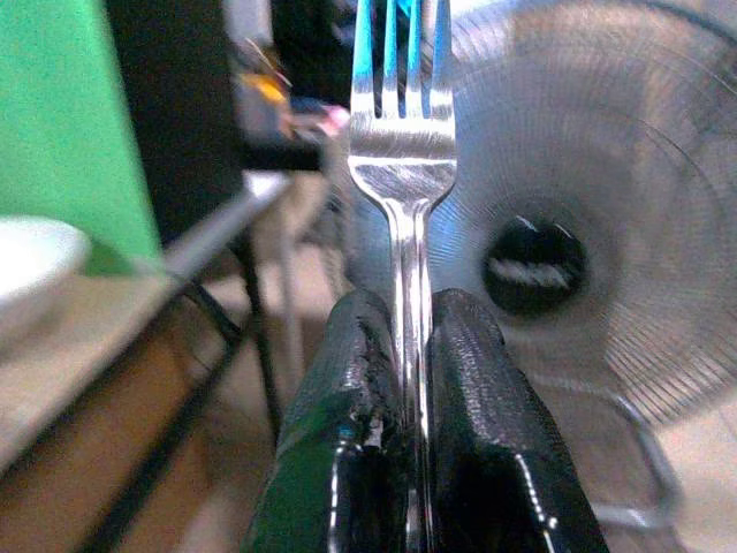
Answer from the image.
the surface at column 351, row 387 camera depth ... 61 millimetres
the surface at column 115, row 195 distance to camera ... 369 millimetres
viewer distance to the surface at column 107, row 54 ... 319 millimetres
